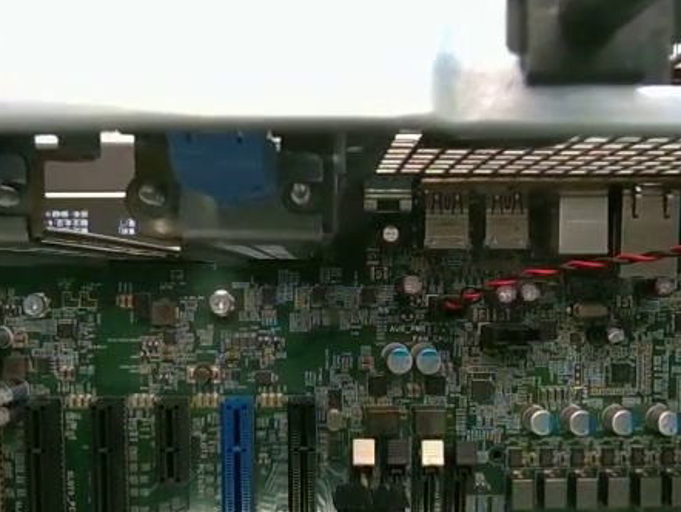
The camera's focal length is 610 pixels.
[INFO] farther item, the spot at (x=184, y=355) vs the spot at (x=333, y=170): the spot at (x=184, y=355)
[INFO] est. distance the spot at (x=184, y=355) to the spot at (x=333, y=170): 124 millimeters
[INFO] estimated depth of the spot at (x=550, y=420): 186 millimeters
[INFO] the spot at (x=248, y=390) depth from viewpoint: 192 millimeters
